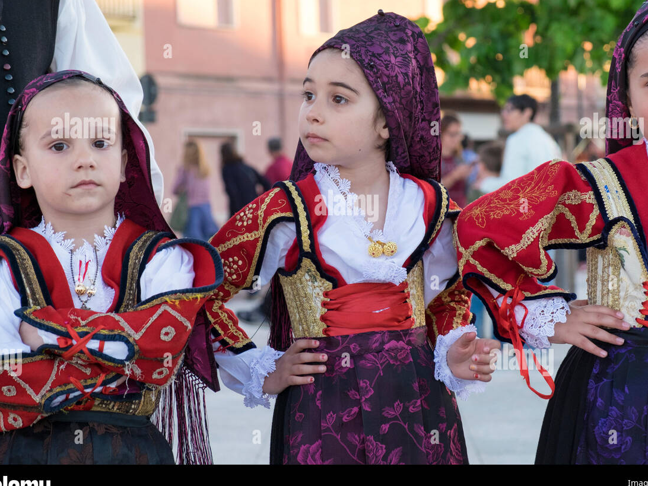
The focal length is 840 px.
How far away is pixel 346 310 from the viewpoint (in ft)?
6.92

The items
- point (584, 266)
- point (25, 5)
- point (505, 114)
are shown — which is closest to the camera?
point (25, 5)

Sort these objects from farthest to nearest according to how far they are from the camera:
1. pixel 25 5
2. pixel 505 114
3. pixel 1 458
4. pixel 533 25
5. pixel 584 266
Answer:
pixel 584 266 > pixel 533 25 > pixel 505 114 > pixel 25 5 > pixel 1 458

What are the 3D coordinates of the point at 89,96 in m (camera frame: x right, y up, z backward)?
(-0.53, 0.33, -1.91)

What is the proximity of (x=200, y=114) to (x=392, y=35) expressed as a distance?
1246 cm

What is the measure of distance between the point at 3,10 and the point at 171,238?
0.75 metres

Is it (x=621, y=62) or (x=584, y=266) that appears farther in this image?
(x=584, y=266)

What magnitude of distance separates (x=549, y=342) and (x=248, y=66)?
13143 millimetres

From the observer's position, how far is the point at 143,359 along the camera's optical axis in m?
1.80

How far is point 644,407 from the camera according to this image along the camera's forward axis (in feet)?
6.40

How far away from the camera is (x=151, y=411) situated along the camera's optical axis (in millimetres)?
1948

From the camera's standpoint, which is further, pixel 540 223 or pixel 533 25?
pixel 533 25

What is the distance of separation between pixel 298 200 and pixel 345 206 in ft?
0.41

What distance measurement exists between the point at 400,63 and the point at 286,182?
1.39 ft

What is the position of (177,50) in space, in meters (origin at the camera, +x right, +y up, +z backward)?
(-2.40, 3.16, -13.79)

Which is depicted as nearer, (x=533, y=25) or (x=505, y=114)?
(x=505, y=114)

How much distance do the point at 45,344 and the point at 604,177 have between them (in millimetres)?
1358

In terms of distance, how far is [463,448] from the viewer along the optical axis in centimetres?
221

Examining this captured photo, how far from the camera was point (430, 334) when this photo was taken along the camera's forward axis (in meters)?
2.31

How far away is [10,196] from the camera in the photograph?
77.2 inches

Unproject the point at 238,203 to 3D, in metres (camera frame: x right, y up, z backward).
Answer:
(-0.86, 0.39, -8.37)

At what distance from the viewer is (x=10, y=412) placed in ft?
5.78

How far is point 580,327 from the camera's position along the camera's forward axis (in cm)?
205
